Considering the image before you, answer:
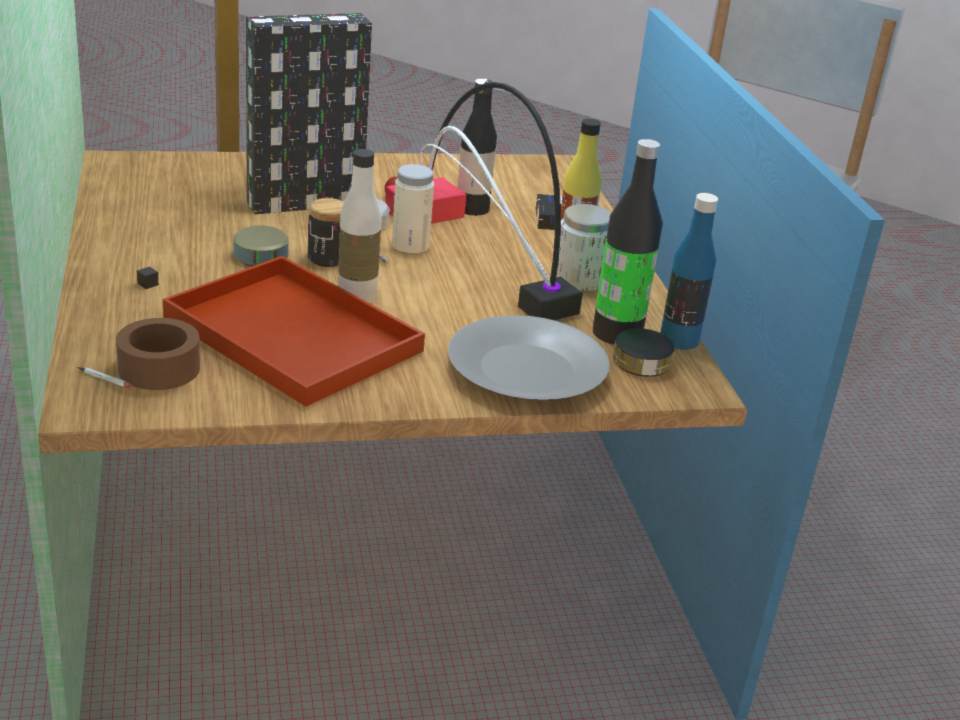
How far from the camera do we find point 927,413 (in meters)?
2.962

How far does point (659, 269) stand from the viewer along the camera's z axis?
7.793 ft

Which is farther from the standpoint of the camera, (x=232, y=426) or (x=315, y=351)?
(x=315, y=351)

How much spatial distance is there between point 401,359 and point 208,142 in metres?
2.404

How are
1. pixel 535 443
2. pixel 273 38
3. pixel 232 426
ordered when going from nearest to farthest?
pixel 232 426 < pixel 273 38 < pixel 535 443

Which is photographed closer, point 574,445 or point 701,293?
point 701,293

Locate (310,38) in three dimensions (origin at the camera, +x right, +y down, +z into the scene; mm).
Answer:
(-269, -511, 2028)

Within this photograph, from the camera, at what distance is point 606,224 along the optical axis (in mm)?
1958

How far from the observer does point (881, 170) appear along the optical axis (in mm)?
4001

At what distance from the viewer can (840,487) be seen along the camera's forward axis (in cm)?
267.5

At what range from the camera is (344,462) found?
2.594 meters

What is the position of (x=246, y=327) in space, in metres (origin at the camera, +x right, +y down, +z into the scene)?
(-0.333, -0.046, 1.819)

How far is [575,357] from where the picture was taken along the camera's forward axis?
5.970 feet

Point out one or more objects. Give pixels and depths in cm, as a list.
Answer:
- can [260,244]: 197.6 cm

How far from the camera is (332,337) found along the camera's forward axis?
1.817 metres

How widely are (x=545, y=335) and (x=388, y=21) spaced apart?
10.464 ft

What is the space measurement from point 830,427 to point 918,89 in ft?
4.815

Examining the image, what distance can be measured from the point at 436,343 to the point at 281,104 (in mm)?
521
